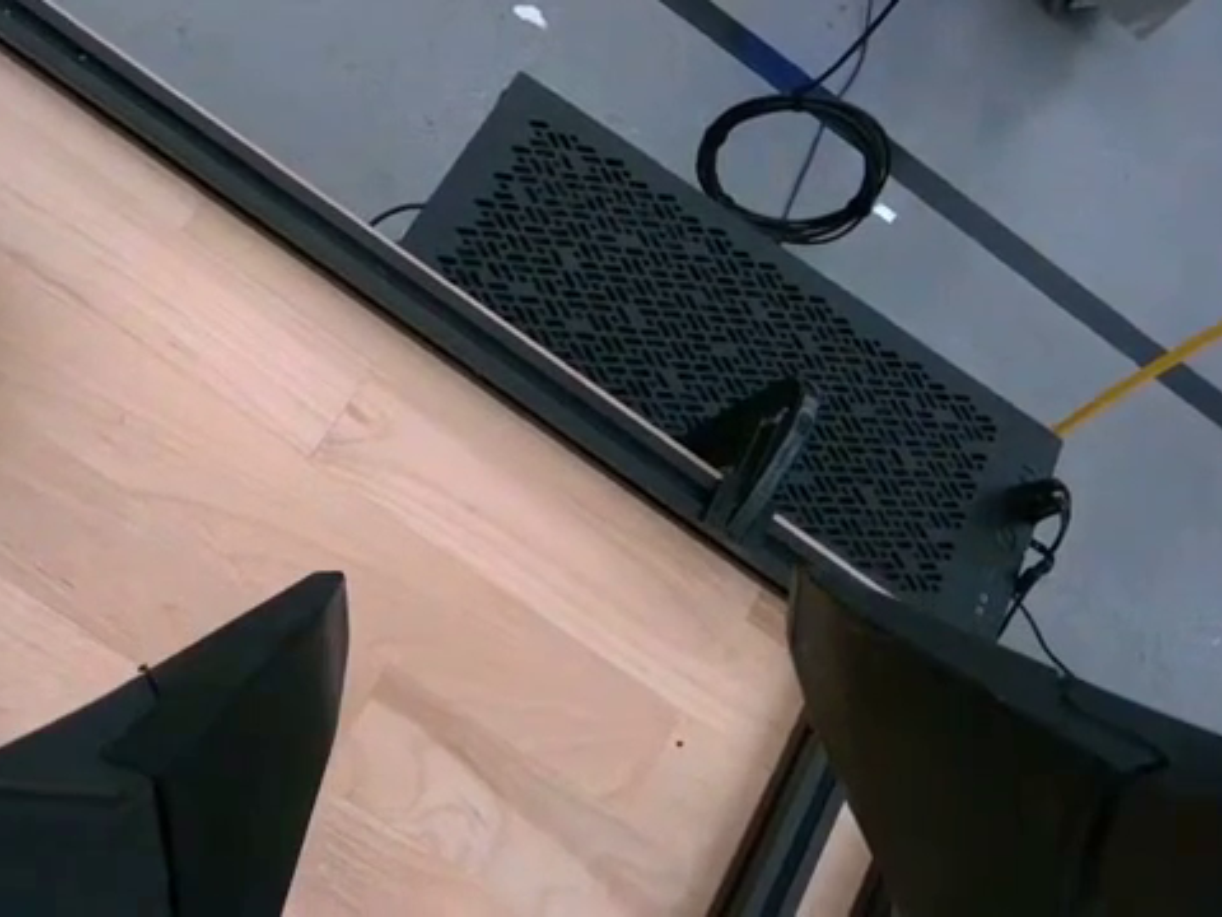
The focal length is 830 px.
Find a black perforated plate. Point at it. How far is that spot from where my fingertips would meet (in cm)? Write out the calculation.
Where the fingertips would meet: at (572, 607), depth ≈ 10.9 cm
Black perforated plate: at (566, 230), depth ≈ 69.8 cm
Ahead = object depth - fingertip depth = 69.8 - 10.9 = 58.9 cm
Right of the fingertips ≈ 5.2 cm
Down from the fingertips ≈ -21.6 cm
Straight-line distance = √(ahead² + right² + down²) = √(58.9² + 5.2² + (-21.6)²) = 63.0 cm
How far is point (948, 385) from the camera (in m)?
0.742
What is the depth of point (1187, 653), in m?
1.391
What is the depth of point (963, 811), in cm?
7.3
